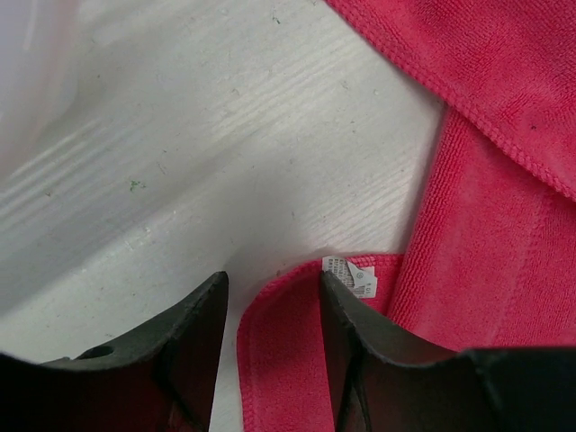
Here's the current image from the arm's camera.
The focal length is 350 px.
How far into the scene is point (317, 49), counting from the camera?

Around 6 in

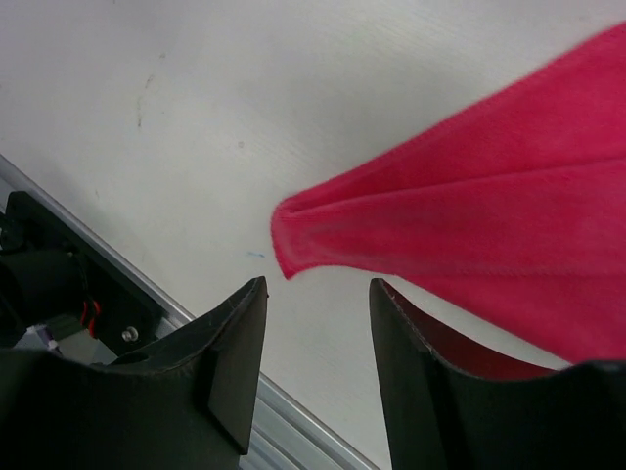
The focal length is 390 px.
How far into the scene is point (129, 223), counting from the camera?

Around 13 in

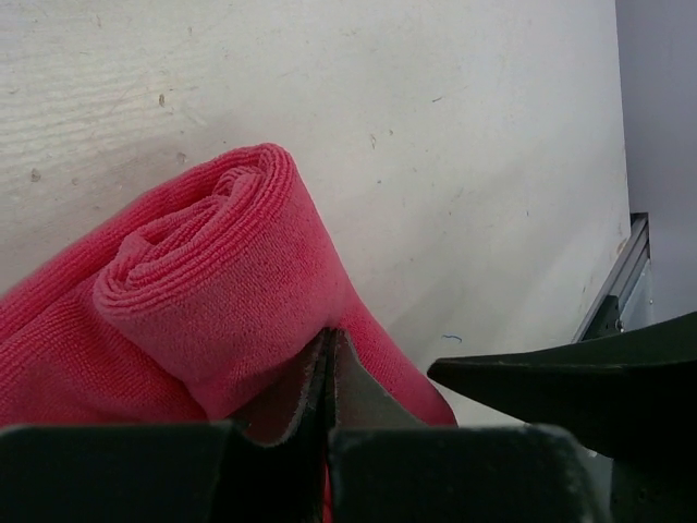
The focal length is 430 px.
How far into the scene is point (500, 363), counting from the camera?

Around 6 in

